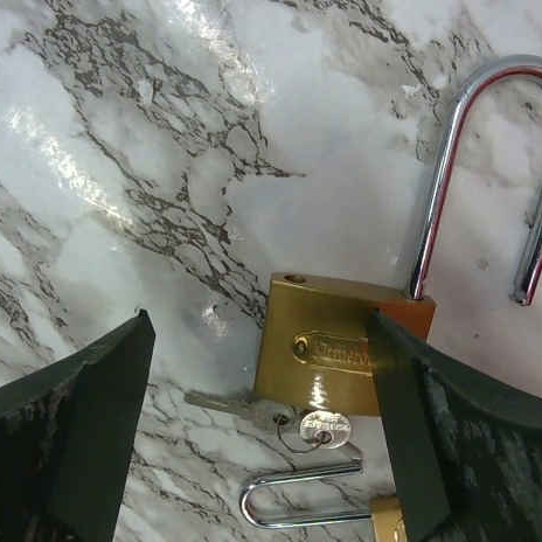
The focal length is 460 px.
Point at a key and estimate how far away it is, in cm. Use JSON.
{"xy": [265, 414], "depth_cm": 17.8}
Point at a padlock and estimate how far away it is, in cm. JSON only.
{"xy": [314, 354], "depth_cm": 15.6}
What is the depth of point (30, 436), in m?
0.08
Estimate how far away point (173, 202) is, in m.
0.16
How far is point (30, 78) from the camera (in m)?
0.15
